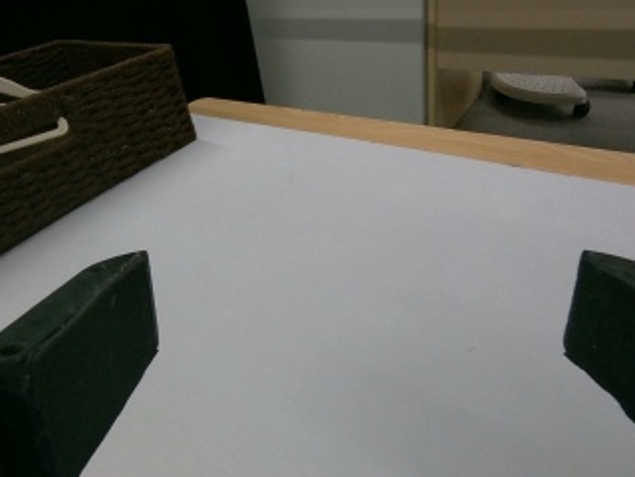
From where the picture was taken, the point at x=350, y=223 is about 0.38 metres away.
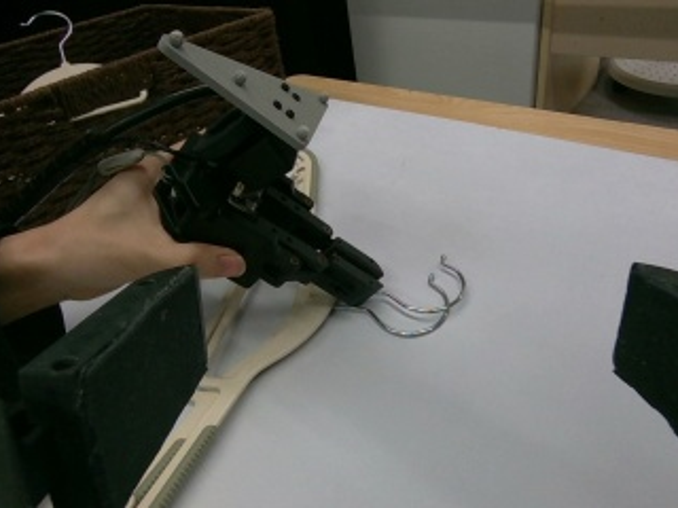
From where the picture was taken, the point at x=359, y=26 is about 1.68 metres away.
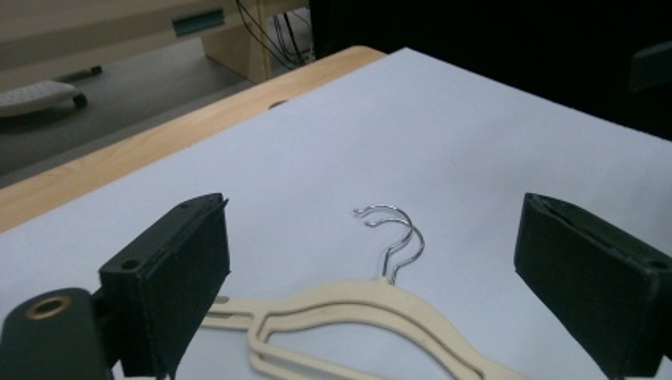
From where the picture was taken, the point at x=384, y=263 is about 0.27 metres away.
